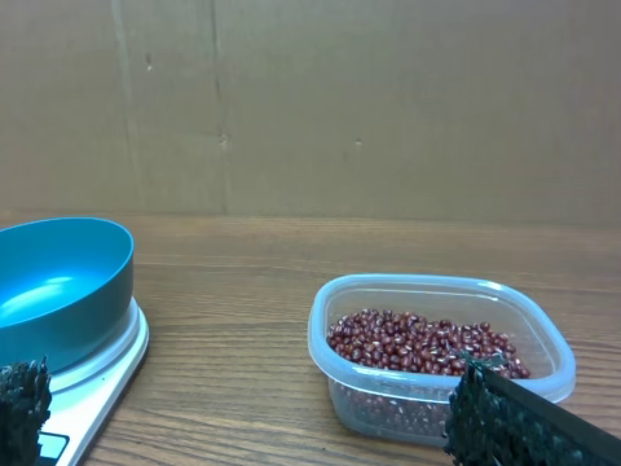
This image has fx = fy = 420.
To land the fingertips on the white scale at column 87, row 386, translate the gripper 13cm to the left, 17cm down and 16cm forward.
The distance from the fingertips to the blue bowl at column 18, row 298 is 36cm.
